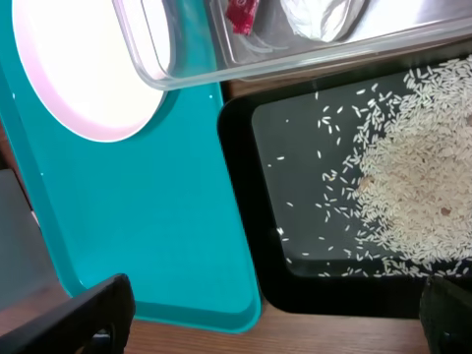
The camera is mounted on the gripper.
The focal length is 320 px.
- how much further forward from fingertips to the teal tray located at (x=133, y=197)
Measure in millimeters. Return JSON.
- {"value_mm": 240}
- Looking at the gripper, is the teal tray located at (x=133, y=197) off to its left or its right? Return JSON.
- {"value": "left"}
